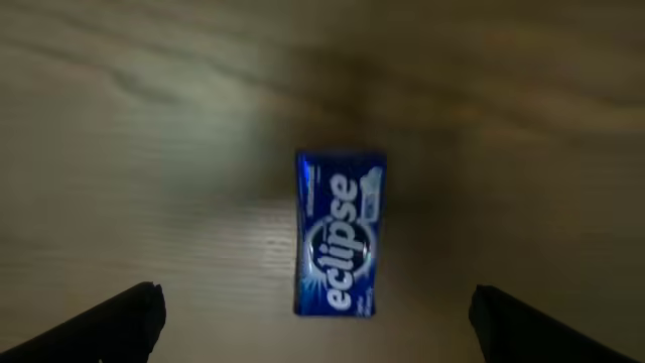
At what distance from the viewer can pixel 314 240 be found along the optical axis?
146mm

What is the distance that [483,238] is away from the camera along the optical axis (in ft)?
0.574

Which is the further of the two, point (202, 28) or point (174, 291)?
point (174, 291)

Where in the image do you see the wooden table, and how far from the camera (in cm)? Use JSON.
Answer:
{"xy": [101, 101], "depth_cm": 15.2}

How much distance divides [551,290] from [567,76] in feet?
0.378

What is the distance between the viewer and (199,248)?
0.168 meters

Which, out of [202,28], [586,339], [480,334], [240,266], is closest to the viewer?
[586,339]

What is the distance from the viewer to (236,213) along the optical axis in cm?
16.5

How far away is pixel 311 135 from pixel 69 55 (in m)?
0.115

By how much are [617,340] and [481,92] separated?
6.62 inches

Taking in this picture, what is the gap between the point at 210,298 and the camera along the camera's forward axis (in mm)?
174

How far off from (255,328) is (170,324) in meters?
0.045

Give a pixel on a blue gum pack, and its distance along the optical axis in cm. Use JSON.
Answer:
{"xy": [339, 234], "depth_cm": 14.4}

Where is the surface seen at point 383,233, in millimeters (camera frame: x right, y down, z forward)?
(33, 25, 172)

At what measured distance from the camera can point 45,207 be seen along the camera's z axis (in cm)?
16.0

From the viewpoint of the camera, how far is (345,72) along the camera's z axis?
155mm

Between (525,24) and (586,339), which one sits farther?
(525,24)

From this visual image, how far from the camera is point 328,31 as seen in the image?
5.94 inches

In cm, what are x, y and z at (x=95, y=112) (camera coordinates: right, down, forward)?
(-10.5, -3.4, 15.3)
